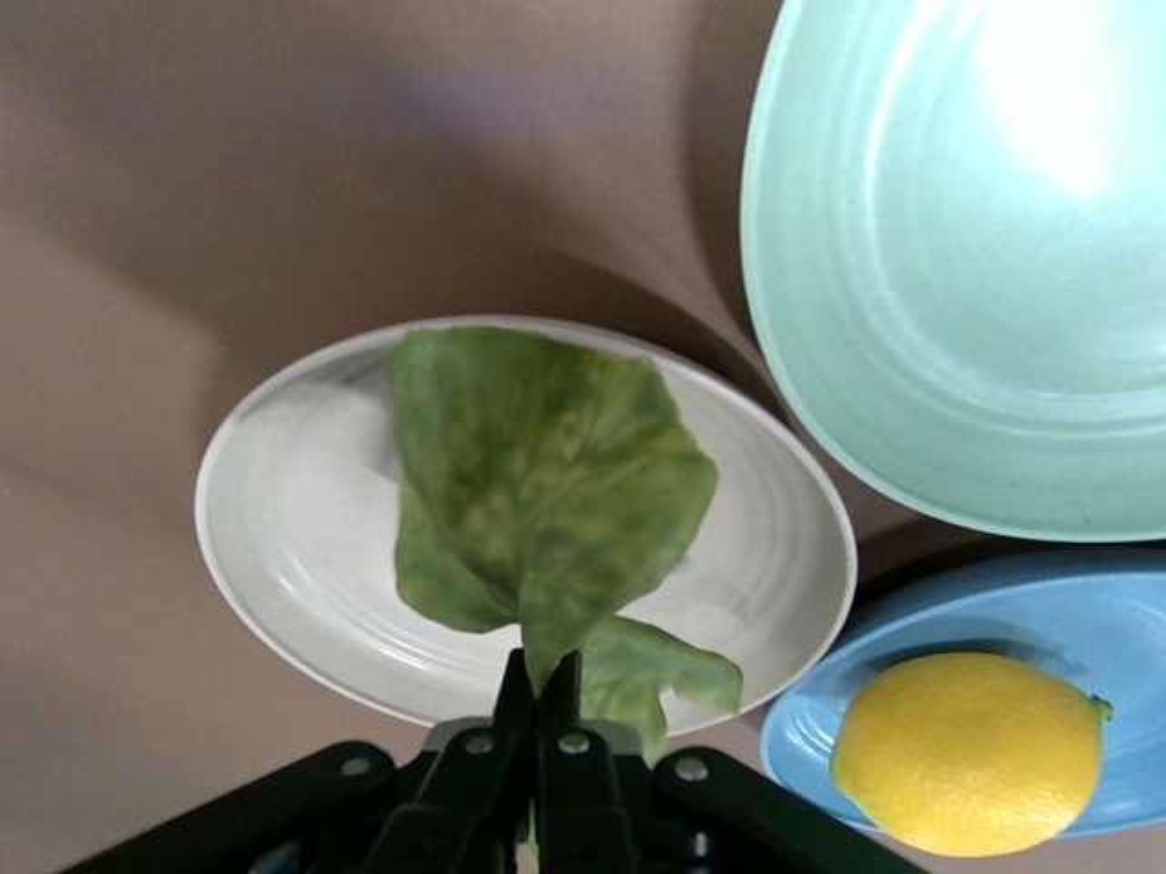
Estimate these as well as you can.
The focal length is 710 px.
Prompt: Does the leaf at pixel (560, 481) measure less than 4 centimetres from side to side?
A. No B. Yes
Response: A

